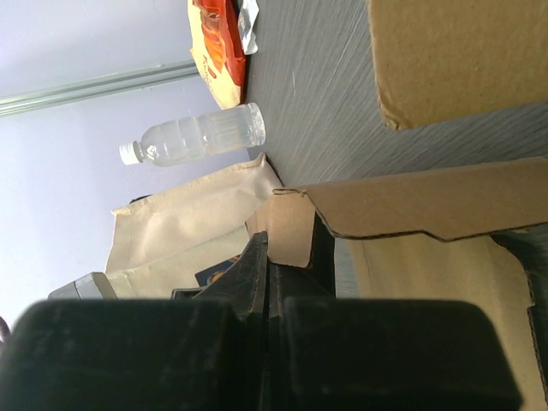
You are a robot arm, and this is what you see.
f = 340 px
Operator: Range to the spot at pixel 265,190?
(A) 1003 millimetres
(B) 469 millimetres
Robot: (B) 469 millimetres
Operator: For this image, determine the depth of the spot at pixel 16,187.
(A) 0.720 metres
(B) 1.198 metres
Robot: (A) 0.720 metres
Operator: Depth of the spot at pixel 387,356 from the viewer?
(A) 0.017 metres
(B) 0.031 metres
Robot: (B) 0.031 metres
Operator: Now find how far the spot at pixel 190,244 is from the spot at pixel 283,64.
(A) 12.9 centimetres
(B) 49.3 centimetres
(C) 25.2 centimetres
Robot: (C) 25.2 centimetres
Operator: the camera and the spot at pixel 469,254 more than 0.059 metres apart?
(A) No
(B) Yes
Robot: (B) Yes
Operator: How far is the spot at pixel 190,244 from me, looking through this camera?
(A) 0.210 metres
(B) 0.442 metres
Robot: (B) 0.442 metres
